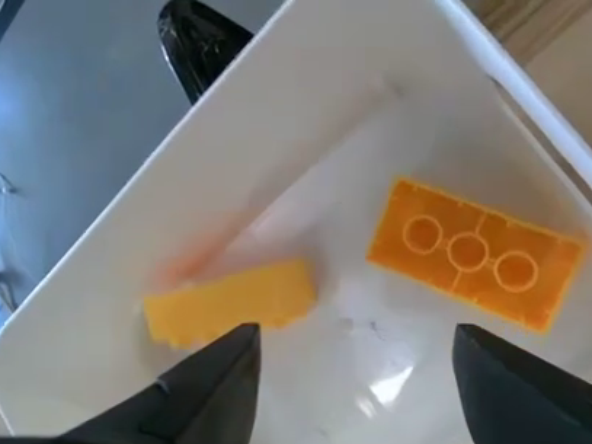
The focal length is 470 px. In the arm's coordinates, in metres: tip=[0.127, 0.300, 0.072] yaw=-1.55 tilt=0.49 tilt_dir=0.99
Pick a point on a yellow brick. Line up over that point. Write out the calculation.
Yellow brick: at (230, 303)
Spot straight below the gripper: (433, 300)
Offset right in the picture: about -0.072 m
Offset up in the picture: about -0.002 m
Picture right, in the arm's axes = (cos(yaw), sin(yaw)) = (cos(-1.55), sin(-1.55)) = (0.021, -1.000)
Picture up, in the arm's axes = (-sin(yaw), cos(yaw)) = (1.000, 0.021)
Move = offset right * picture right + offset up * picture up = -0.072 * (0.021, -1.000) + (-0.002) * (1.000, 0.021) = (-0.004, 0.072) m
Goal = tip + move = (0.127, 0.300) + (-0.004, 0.072) = (0.123, 0.372) m
Length of the move = sqrt((-0.004)^2 + 0.072^2) = 0.072 m
Lined up already (within 0.02 m)? 0.072 >= 0.02, so no
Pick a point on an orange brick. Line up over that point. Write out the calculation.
Orange brick: at (476, 270)
Spot straight below the gripper: (433, 300)
Offset right in the picture: about 0.018 m
Offset up in the picture: about 0.015 m
Picture right, in the arm's axes = (cos(yaw), sin(yaw)) = (cos(-1.55), sin(-1.55)) = (0.021, -1.000)
Picture up, in the arm's axes = (-sin(yaw), cos(yaw)) = (1.000, 0.021)
Move = offset right * picture right + offset up * picture up = 0.018 * (0.021, -1.000) + 0.015 * (1.000, 0.021) = (0.015, -0.018) m
Goal = tip + move = (0.127, 0.300) + (0.015, -0.018) = (0.142, 0.282) m
Length of the move = sqrt(0.015^2 + (-0.018)^2) = 0.023 m
Lined up already (within 0.02 m)? 0.023 >= 0.02, so no
